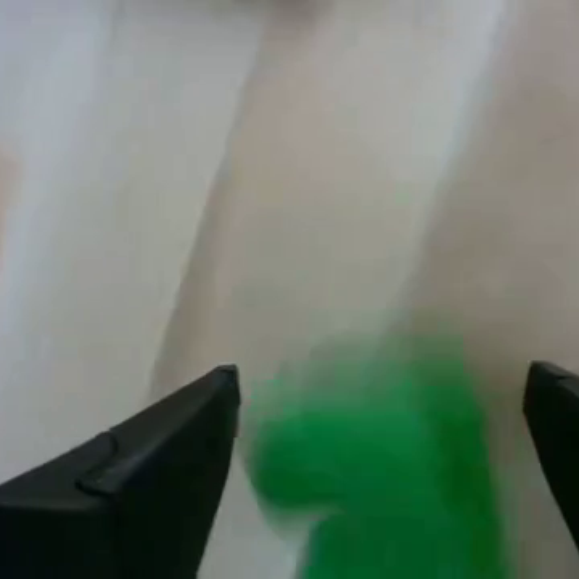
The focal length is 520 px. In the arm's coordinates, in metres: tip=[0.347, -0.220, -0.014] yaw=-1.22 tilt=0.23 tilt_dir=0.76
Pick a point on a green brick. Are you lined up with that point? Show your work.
Green brick: pixel (373, 459)
Going straight down, the gripper lands at: (387, 385)
Gap right in the picture ≈ -0.002 m
Gap up in the picture ≈ -0.014 m
Picture right, in the arm's axes = (cos(yaw), sin(yaw)) = (cos(-1.22), sin(-1.22)) = (0.344, -0.939)
Picture up, in the arm's axes = (-sin(yaw), cos(yaw)) = (0.939, 0.344)
Move = gap right × picture right + gap up × picture up = -0.002 × (0.344, -0.939) + (-0.014) × (0.939, 0.344) = (-0.014, -0.003) m
Goal = tip + move = (0.347, -0.220) + (-0.014, -0.003) = (0.333, -0.223) m
Distance to move = √((-0.014)² + (-0.003)²) = 0.014 m
Lined up (within 0.02 m)? 0.014 < 0.02, so yes
